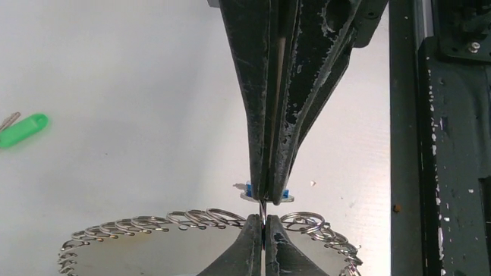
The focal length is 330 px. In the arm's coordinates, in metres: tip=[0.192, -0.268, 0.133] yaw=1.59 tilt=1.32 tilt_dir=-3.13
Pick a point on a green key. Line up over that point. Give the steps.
Green key: pixel (30, 125)
Where the gripper would land: (264, 271)
Offset right in the image ≈ -0.218 m
Offset up in the image ≈ 0.133 m
Image right, in the arm's axes = (cos(yaw), sin(yaw)) = (cos(1.59), sin(1.59)) = (-0.019, 1.000)
Image up, in the arm's axes = (-sin(yaw), cos(yaw)) = (-1.000, -0.019)
Move = offset right · image right + offset up · image up = -0.218 · (-0.019, 1.000) + 0.133 · (-1.000, -0.019) = (-0.129, -0.221) m
Goal = tip + move = (0.192, -0.268) + (-0.129, -0.221) = (0.063, -0.489) m
Length of the move = √((-0.129)² + (-0.221)²) = 0.256 m
Already lined up (within 0.02 m)? 0.256 ≥ 0.02, so no
